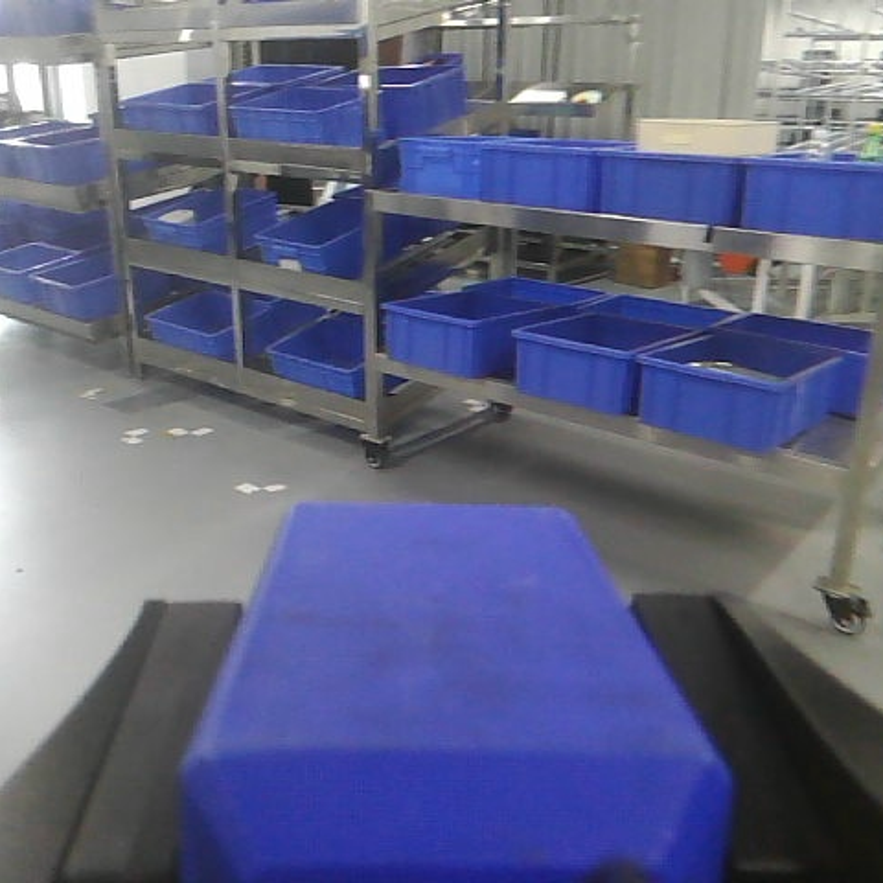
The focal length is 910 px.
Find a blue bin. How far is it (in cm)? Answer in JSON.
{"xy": [692, 396], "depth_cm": 187.5}
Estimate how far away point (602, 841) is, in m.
0.069
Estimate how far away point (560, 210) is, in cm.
204.8
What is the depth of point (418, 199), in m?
2.290
